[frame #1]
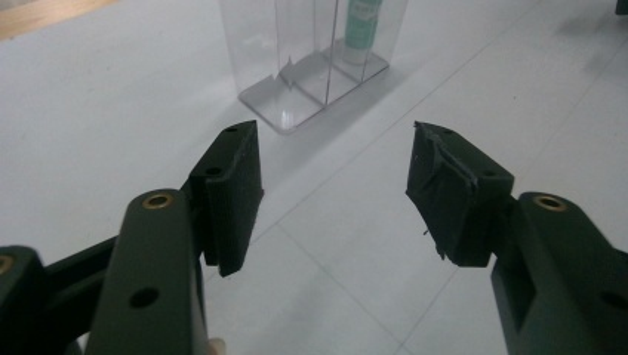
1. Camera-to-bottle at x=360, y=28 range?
The camera is 22 cm from the bottle at x=360, y=28.
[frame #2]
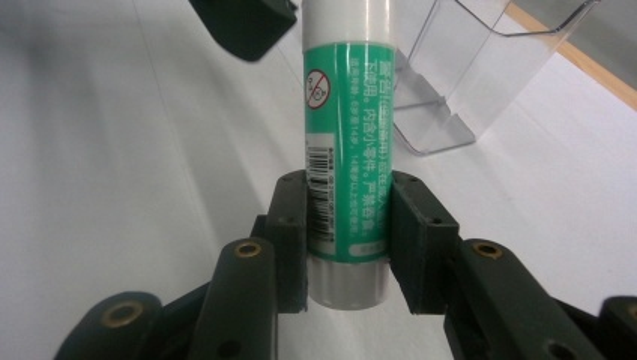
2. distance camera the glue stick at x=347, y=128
Estimated at 8 cm.
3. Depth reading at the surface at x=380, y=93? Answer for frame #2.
Its depth is about 8 cm.
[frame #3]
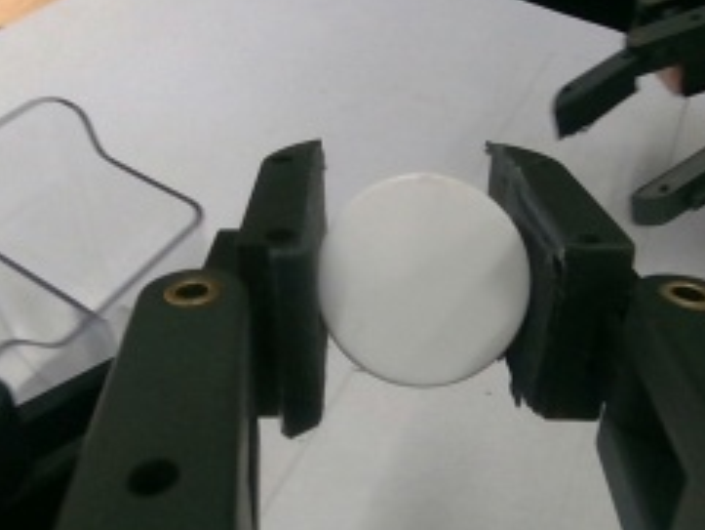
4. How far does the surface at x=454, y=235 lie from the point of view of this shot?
Looks like 9 cm.
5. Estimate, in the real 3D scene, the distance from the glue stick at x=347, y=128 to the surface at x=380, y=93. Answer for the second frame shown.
It comes to 1 cm.
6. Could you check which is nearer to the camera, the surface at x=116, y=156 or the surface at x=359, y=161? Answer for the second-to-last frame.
It looks like the surface at x=359, y=161 is nearer.
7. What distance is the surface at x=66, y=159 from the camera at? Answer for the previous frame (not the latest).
Roughly 16 cm.
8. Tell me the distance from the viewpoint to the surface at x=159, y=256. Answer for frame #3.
Depth: 17 cm.
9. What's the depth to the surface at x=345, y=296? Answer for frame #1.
It's 17 cm away.
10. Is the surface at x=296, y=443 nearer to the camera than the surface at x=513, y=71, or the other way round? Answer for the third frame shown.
The surface at x=296, y=443 sits closer.
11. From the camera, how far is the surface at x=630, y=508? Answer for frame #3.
Approximately 8 cm.
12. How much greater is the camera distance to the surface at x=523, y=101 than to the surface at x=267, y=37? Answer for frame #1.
My estimate is 8 cm.
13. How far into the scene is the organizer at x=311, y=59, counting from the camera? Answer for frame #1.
The organizer at x=311, y=59 sits about 21 cm away.
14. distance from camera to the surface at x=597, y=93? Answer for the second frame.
Roughly 31 cm from the viewpoint.
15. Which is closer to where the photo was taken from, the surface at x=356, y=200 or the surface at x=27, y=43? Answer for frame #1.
The surface at x=356, y=200, by the look of it.
